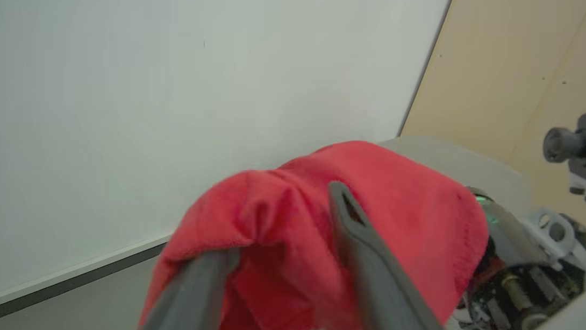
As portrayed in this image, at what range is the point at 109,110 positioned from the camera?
509 millimetres

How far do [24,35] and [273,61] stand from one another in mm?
538

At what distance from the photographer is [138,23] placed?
48.7 cm

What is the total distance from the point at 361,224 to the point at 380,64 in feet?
4.00

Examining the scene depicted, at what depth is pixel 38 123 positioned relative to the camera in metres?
0.43

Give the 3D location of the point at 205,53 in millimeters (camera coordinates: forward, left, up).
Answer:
(606, 206, 262)

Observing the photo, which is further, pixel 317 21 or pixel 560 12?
pixel 560 12

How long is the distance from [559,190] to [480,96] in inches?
20.42

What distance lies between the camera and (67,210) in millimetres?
519

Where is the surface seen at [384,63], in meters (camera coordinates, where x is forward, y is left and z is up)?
(1.176, -0.405, 0.451)

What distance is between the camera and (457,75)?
123.6 centimetres

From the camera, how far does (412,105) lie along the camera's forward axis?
1414mm

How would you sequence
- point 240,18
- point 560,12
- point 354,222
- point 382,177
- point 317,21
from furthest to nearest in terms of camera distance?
point 560,12
point 317,21
point 240,18
point 382,177
point 354,222

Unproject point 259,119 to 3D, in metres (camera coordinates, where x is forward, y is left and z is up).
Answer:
(0.813, 0.102, 0.142)

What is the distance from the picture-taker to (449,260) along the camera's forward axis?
0.12 metres

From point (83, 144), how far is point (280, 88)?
1.763 ft

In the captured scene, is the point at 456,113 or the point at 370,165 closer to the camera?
the point at 370,165

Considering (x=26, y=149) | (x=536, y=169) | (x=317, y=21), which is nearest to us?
(x=26, y=149)

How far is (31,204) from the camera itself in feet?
1.53

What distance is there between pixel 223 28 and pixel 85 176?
45.1 cm

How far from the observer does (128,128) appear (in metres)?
0.55

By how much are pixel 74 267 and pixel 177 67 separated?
0.53 metres

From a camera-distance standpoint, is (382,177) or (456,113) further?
(456,113)
